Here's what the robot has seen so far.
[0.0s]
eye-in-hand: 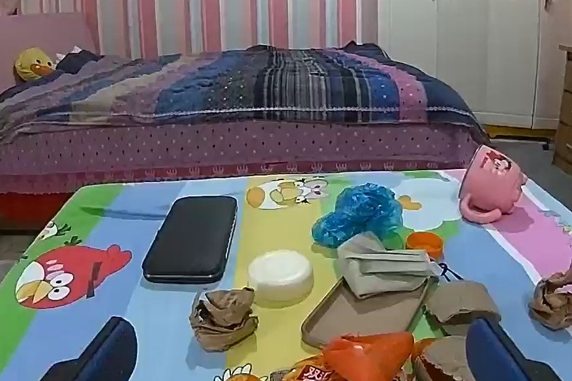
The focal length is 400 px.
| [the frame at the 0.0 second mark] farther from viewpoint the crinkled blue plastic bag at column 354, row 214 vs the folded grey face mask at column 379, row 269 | The crinkled blue plastic bag. |
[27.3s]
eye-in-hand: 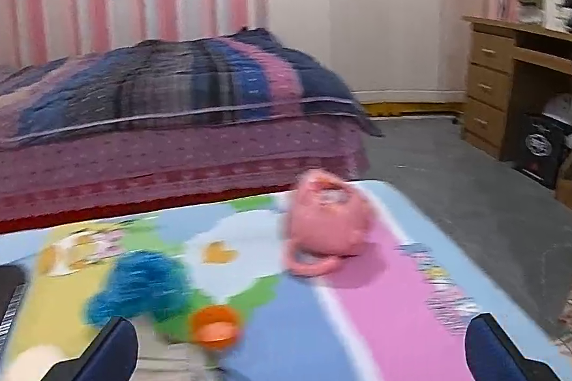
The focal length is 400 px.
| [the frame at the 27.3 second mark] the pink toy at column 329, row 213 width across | 82 mm. |
